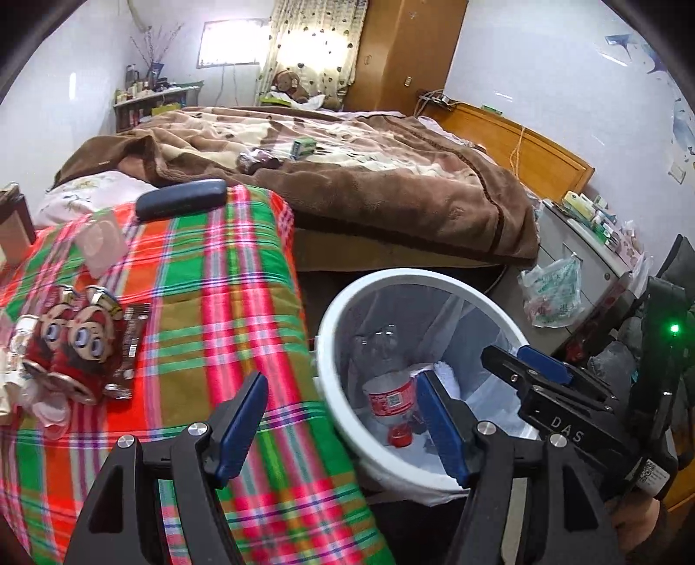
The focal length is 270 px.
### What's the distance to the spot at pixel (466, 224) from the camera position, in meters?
~0.707 m

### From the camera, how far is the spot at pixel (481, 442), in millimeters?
~67 mm

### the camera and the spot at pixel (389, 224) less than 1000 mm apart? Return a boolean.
true

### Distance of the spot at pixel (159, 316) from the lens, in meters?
~0.196 m

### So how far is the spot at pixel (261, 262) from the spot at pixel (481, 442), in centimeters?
~25.1 cm

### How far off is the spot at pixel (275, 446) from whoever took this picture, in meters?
~0.153 m

